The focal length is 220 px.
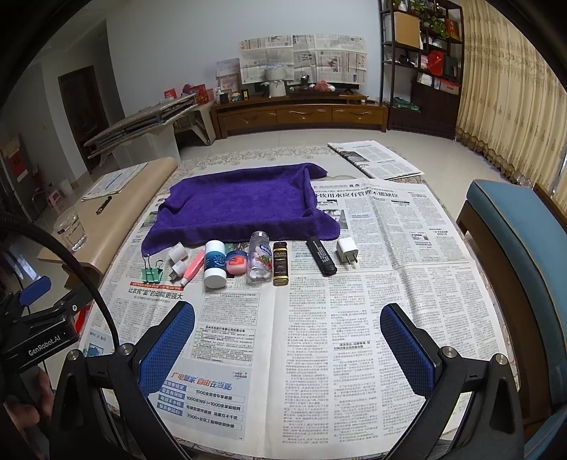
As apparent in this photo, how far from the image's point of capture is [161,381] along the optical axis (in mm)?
63

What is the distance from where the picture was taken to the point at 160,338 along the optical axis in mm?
71

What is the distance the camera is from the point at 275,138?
75.61 inches

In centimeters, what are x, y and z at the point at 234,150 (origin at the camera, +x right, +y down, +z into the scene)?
(-47.2, -81.7, 179.4)

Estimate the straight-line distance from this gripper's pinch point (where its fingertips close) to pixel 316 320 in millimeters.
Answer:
171

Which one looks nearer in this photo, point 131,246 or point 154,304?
point 154,304

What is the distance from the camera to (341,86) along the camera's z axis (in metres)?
1.808

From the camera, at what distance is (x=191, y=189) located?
0.522m

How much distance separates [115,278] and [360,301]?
0.470 m

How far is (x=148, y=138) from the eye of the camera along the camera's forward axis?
1205 millimetres

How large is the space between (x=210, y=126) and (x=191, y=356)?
7.496 ft

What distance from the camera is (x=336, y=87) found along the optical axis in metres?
1.814

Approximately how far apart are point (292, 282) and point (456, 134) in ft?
9.866

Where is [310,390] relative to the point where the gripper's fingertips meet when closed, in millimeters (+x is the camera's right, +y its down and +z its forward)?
(26, 140, 85)

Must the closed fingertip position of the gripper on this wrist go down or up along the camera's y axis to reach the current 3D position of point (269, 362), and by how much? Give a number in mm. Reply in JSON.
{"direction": "down", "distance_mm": 115}

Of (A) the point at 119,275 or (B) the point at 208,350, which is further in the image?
(A) the point at 119,275

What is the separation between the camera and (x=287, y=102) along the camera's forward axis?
188.2 cm

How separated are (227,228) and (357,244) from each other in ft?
0.756

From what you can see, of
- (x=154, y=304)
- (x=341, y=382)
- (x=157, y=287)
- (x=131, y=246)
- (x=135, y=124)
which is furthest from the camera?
(x=135, y=124)

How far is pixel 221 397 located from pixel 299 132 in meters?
2.203

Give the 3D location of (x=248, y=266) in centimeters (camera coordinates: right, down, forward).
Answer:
(-6.0, 3.8, 32.8)

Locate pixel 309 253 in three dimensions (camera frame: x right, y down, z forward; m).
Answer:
(0.037, 0.019, 0.364)

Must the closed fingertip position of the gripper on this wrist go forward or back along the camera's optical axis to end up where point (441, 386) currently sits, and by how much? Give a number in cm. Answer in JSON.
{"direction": "back", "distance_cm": 8.4}

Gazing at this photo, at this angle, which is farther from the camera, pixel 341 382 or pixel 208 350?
pixel 208 350

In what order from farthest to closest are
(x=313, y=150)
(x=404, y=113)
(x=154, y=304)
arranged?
(x=404, y=113) → (x=313, y=150) → (x=154, y=304)

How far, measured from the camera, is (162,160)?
2.141 feet

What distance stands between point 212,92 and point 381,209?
249.7cm
